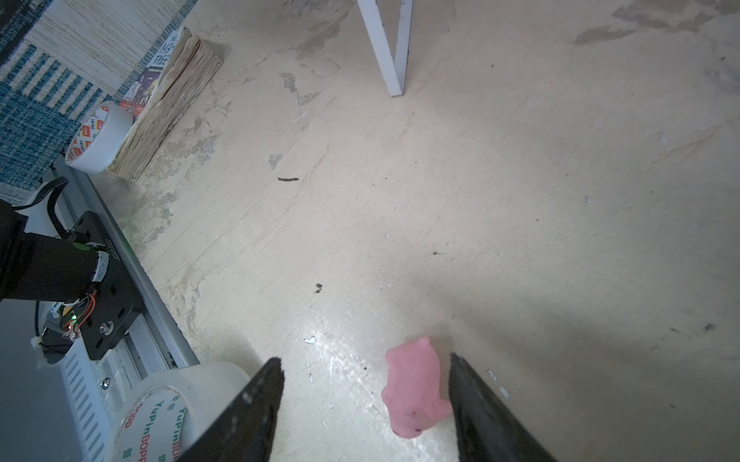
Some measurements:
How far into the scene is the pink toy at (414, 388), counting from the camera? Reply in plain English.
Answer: The estimated depth of the pink toy at (414, 388) from the camera is 0.139 m.
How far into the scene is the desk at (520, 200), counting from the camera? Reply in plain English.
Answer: The estimated depth of the desk at (520, 200) from the camera is 0.173 m.
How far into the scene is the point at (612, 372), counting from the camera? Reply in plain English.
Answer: The estimated depth of the point at (612, 372) from the camera is 0.134 m.
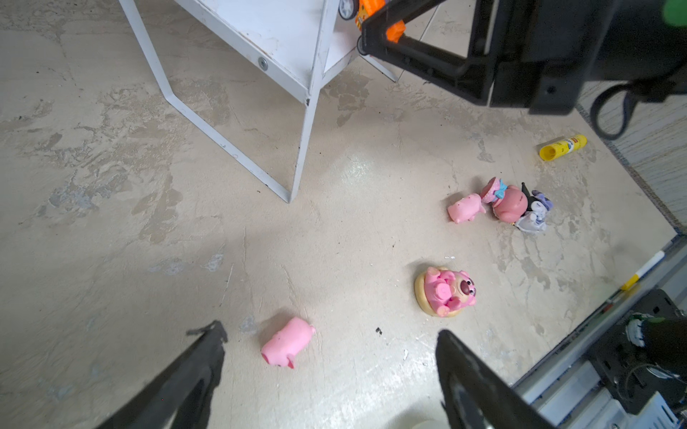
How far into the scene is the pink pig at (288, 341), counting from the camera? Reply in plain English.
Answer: The estimated depth of the pink pig at (288, 341) from the camera is 0.214 m.
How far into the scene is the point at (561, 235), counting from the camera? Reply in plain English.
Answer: The estimated depth of the point at (561, 235) from the camera is 0.374 m.
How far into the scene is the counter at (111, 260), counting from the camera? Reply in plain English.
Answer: The estimated depth of the counter at (111, 260) from the camera is 0.232 m.
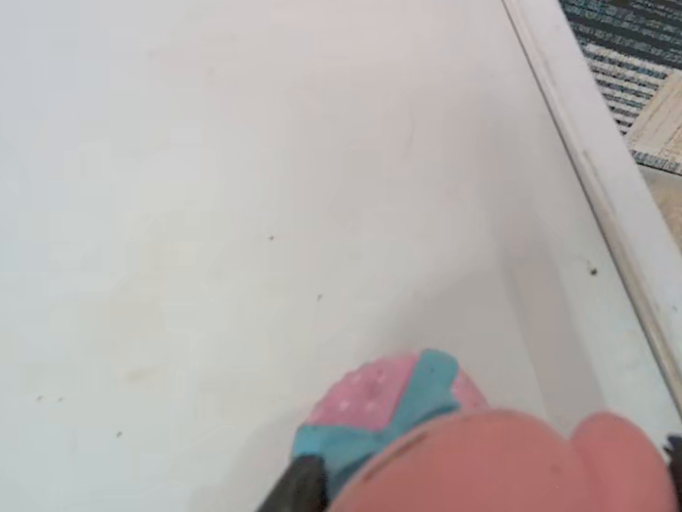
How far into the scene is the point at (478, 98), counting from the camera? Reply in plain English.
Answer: The estimated depth of the point at (478, 98) from the camera is 0.157 m.
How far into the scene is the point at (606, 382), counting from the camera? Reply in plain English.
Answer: The estimated depth of the point at (606, 382) from the camera is 0.135 m.
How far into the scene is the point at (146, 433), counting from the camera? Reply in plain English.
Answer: The estimated depth of the point at (146, 433) from the camera is 0.135 m.
